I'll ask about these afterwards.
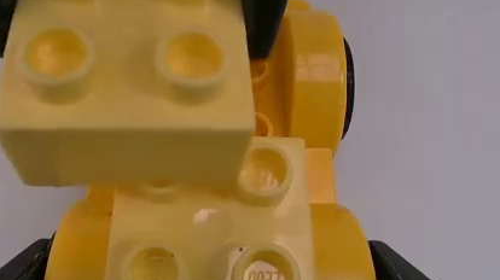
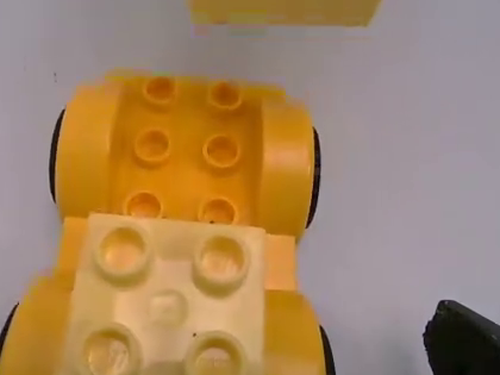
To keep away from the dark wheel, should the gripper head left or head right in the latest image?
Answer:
right
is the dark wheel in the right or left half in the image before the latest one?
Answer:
right
